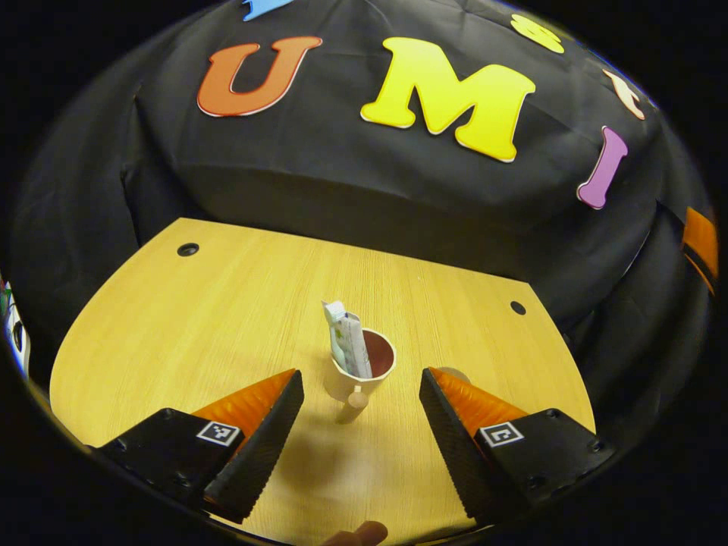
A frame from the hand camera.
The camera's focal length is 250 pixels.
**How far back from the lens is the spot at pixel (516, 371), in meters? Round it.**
around 0.33 m

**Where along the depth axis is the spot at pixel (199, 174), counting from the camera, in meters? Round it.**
around 0.45 m

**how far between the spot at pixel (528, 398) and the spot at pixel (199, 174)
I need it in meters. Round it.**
around 0.87 m

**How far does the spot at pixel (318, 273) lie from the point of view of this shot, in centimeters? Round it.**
around 46 cm

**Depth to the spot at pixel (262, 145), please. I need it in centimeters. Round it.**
around 43 cm

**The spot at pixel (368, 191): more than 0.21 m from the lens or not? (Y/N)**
Y

